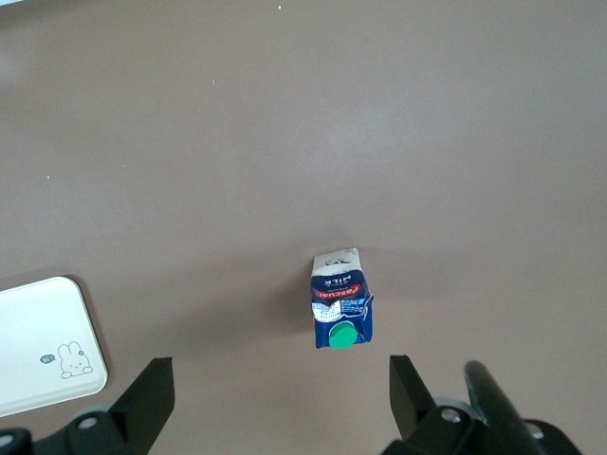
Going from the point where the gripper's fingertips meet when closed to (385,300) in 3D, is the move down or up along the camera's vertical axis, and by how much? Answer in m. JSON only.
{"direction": "down", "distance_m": 0.062}

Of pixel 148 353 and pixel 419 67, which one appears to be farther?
pixel 148 353

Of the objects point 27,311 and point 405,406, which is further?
point 27,311

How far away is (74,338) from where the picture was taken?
644 millimetres

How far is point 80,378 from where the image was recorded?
653 millimetres

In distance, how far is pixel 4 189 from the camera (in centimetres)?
62.6

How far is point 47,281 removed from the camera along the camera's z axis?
2.085 ft

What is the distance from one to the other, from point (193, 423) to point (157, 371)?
0.62m

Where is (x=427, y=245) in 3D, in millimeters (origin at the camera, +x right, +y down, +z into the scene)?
(204, 27, 615)

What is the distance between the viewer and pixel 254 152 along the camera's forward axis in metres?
0.61

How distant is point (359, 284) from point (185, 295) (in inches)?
13.00

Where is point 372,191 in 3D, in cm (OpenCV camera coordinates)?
(11.0, -6.1, 60.8)

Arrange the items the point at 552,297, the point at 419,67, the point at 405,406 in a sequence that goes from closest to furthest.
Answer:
the point at 405,406 < the point at 419,67 < the point at 552,297

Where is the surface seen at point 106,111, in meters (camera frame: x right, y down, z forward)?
(-0.331, -0.196, 0.606)

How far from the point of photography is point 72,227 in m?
0.63

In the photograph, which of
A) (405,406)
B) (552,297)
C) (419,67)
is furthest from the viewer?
(552,297)

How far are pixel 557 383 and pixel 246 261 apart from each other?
1.919 feet

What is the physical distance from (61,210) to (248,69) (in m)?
0.40

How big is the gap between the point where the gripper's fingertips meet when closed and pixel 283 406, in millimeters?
559

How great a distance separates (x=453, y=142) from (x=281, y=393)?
0.53 meters

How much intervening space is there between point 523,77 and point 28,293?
0.91m

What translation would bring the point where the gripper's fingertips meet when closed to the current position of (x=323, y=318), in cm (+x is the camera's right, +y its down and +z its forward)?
(3.2, 4.4, 26.2)

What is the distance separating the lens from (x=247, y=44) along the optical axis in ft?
1.92

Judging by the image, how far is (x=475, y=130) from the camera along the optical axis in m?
0.59

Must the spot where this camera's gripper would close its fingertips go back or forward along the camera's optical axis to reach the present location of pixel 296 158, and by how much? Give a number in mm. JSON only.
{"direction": "forward", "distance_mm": 442}

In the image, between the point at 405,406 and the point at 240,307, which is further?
the point at 240,307

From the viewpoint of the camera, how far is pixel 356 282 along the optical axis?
476mm
